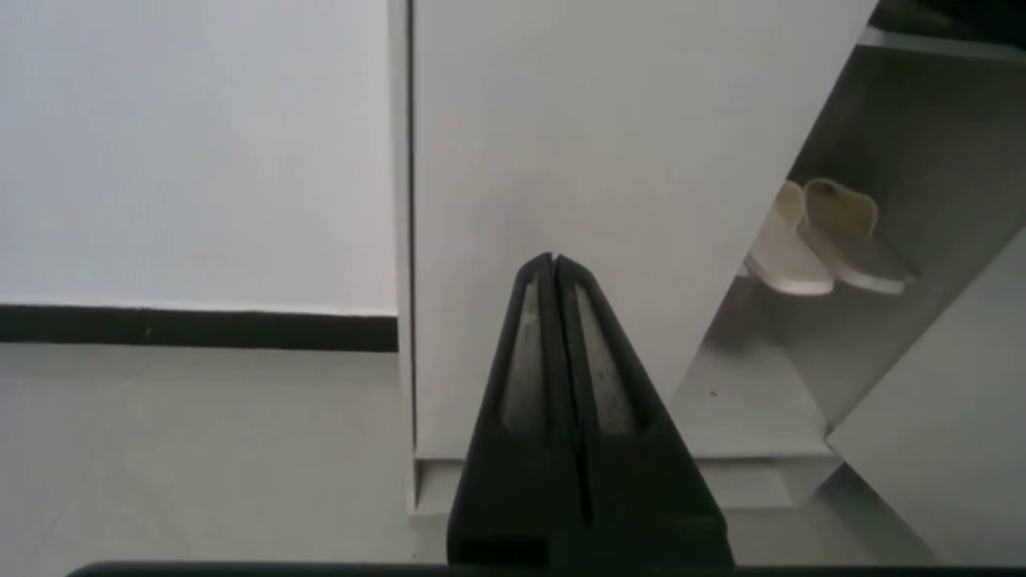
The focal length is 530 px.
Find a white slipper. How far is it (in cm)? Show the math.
Position in the image: (863, 263)
Edge pixels: (807, 183), (901, 292)
Apparent size = √((901 - 807)² + (292 - 183)²) = 144 px
Real size ≈ 13.7 cm
Depth = focal length × real size / apparent size = 530 × 13.7 / 144 = 50.4 cm
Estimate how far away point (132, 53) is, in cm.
50.5
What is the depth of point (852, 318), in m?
0.58
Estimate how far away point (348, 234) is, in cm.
65.2
